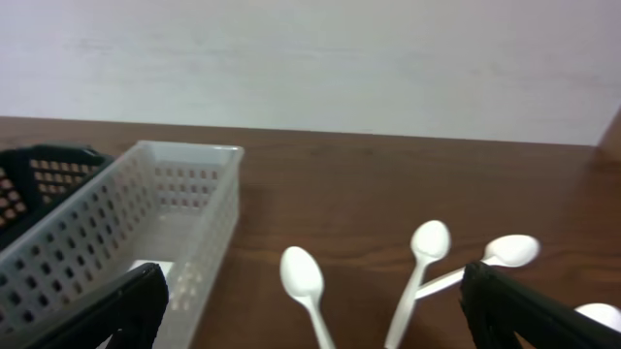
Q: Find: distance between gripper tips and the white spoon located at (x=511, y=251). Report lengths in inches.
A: 13
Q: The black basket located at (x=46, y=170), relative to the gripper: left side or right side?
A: left
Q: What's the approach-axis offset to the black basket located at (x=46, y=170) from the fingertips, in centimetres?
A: 24
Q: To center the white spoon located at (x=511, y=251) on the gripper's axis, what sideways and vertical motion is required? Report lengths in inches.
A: right by 9 and down by 6
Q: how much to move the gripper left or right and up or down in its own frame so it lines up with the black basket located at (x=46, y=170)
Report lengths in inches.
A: left by 11 and down by 3
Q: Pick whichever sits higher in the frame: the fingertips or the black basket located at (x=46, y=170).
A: the black basket located at (x=46, y=170)
